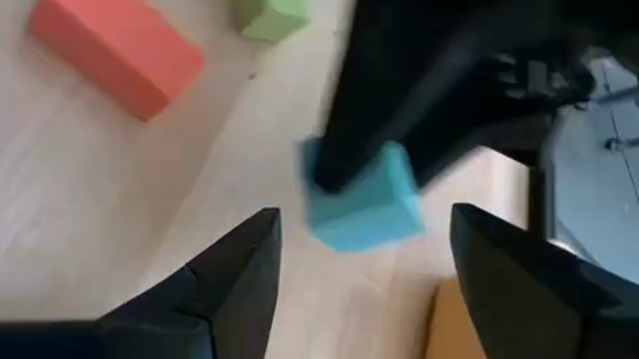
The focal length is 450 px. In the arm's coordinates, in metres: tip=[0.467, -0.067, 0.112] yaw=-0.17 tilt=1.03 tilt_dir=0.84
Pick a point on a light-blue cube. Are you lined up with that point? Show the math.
Light-blue cube: at (365, 217)
Spot straight below the gripper: (159, 281)
Offset right in the picture ≈ 0.012 m
Offset up in the picture ≈ 0.006 m
Picture right, in the arm's axes = (cos(yaw), sin(yaw)) = (cos(-0.17), sin(-0.17)) = (0.986, -0.169)
Picture up, in the arm's axes = (-sin(yaw), cos(yaw)) = (0.169, 0.986)
Move = offset right × picture right + offset up × picture up = 0.012 × (0.986, -0.169) + 0.006 × (0.169, 0.986) = (0.013, 0.004) m
New position = tip + move = (0.467, -0.067) + (0.013, 0.004) = (0.480, -0.063) m
Distance to move = √(0.013² + 0.004²) = 0.014 m
Lined up (within 0.02 m)? 0.014 < 0.02, so yes
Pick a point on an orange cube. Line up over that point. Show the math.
Orange cube: at (95, 21)
Spot straight below the gripper: (159, 281)
Offset right in the picture ≈ -0.055 m
Offset up in the picture ≈ 0.085 m
Picture right, in the arm's axes = (cos(yaw), sin(yaw)) = (cos(-0.17), sin(-0.17)) = (0.986, -0.169)
Picture up, in the arm's axes = (-sin(yaw), cos(yaw)) = (0.169, 0.986)
Move = offset right × picture right + offset up × picture up = -0.055 × (0.986, -0.169) + 0.085 × (0.169, 0.986) = (-0.040, 0.093) m
New position = tip + move = (0.467, -0.067) + (-0.040, 0.093) = (0.427, 0.026) m
Distance to move = √((-0.040)² + 0.093²) = 0.101 m
Lined up already (within 0.02 m)? 0.101 ≥ 0.02, so no
